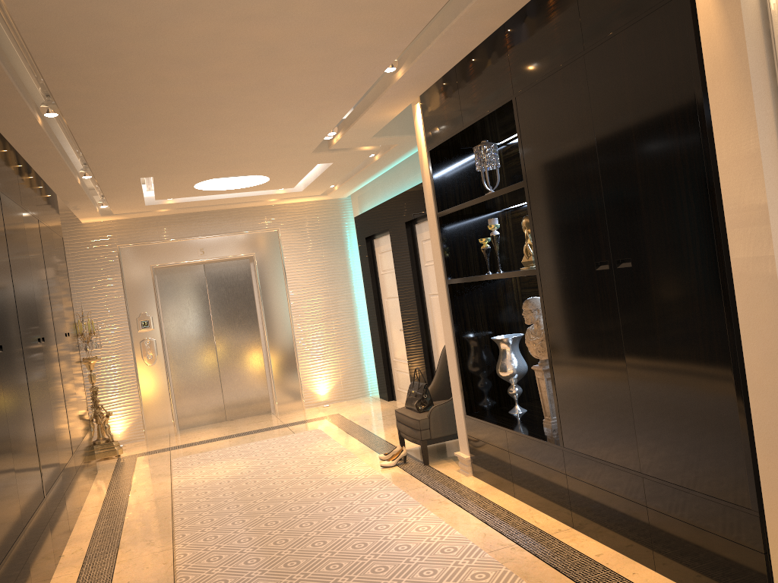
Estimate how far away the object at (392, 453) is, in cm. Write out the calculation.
Edges: (379, 458), (402, 447)
Physical size ≈ 21.7 cm
Size in pixels = √((402 − 379)² + (458 − 447)²) = 25 px
Focal length ≈ 670 px
Distance from the camera = focal length × physical size ÷ size in pixels = 670 × 21.7 ÷ 25 = 581.6 cm
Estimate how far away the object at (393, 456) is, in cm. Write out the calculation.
Edges: (379, 464), (406, 451)
Physical size ≈ 23.7 cm
Size in pixels = √((406 − 379)² + (464 − 451)²) = 30 px
Distance from the camera = focal length × physical size ÷ size in pixels = 670 × 23.7 ÷ 30 = 529.3 cm
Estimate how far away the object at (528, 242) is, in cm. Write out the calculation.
Edges: (524, 216), (528, 268)
Physical size ≈ 31.1 cm
Size in pixels = √((528 − 524)² + (268 − 216)²) = 52 px
Distance from the camera = focal length × physical size ÷ size in pixels = 670 × 31.1 ÷ 52 = 400.7 cm
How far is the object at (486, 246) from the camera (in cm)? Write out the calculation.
Edges: (487, 219), (490, 274)
Physical size ≈ 36.1 cm
Size in pixels = √((490 − 487)² + (274 − 219)²) = 55 px
Distance from the camera = focal length × physical size ÷ size in pixels = 670 × 36.1 ÷ 55 = 439.8 cm
